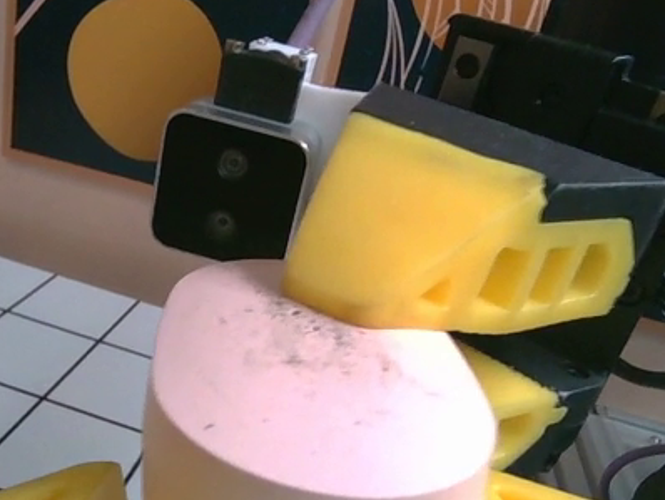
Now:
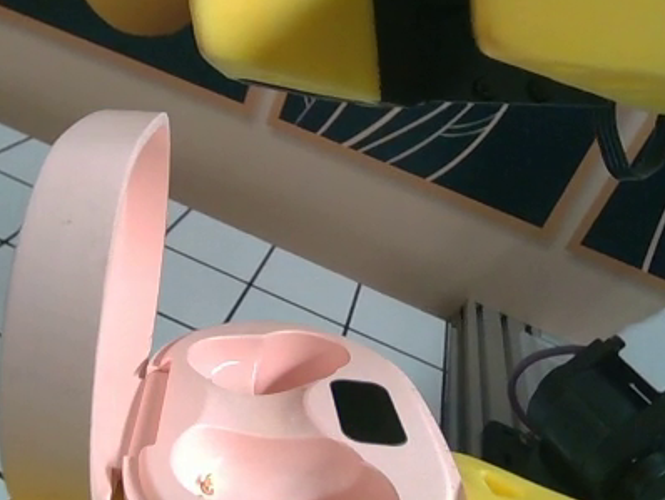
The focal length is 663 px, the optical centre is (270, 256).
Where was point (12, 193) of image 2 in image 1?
[45, 340]
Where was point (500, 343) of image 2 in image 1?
hidden
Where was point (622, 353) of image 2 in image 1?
out of view
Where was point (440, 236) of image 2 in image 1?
hidden
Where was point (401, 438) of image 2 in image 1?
moved
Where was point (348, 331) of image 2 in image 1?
hidden
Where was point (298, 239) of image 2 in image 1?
hidden
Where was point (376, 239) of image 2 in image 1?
hidden
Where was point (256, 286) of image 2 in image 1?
hidden
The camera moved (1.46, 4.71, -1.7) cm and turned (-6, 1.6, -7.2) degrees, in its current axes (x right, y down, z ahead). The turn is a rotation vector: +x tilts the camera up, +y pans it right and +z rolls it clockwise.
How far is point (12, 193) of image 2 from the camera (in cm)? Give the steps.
In image 1: (45, 340)
Lens distortion: small
With the camera's turn undone = (45, 340) rotated by (6, -1.6, 7.2) degrees = (21, 241)
Disparity in y = 241 - 193 = 48 px
Pixels from centre = 241 - 256 = -15 px
Depth = (focal length * move down - pixels from centre * move ahead) / disparity = (663 * 4.71 - (-15) * (-1.7)) / 48 = (3122.73 - 25.5) / 48 = 3097.23 / 48 = 64.5 cm
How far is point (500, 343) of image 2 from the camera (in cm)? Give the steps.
In image 1: hidden, so can't triangulate
Estimated depth ≈ 69.8 cm
